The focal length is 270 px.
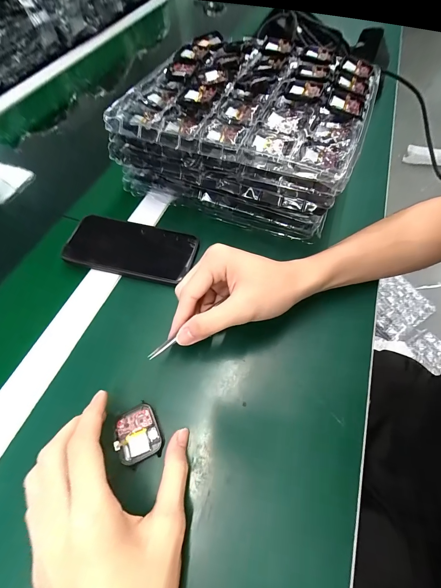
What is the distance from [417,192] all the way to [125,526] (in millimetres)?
1796

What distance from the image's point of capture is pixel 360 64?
1.188ft

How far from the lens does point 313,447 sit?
0.30 m

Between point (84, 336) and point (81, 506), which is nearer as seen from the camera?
point (81, 506)

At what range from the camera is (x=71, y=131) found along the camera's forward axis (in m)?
0.80

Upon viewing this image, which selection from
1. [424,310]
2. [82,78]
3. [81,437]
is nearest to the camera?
[81,437]

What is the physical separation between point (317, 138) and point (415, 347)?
1.01 m

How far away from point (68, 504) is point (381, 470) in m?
0.41

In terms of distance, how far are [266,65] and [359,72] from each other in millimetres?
124

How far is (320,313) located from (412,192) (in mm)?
1520

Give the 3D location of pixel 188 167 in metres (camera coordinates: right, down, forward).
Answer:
(-0.039, -0.153, 0.323)

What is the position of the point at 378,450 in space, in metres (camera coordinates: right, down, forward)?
(0.234, 0.230, 0.395)

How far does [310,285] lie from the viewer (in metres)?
0.27

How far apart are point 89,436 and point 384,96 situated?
27.69 inches

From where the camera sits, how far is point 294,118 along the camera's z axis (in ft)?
1.03

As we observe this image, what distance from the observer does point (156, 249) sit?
349 mm

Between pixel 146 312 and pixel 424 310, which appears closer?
pixel 146 312

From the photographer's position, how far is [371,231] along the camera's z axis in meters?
0.31

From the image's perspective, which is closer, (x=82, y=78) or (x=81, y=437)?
(x=81, y=437)

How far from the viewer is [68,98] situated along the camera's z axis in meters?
0.77

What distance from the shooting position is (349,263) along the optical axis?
0.28 metres

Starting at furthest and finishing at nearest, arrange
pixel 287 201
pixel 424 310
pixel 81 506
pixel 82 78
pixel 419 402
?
1. pixel 424 310
2. pixel 82 78
3. pixel 419 402
4. pixel 287 201
5. pixel 81 506

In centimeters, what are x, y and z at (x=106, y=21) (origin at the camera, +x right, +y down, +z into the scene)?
(-35.9, -85.5, 83.9)
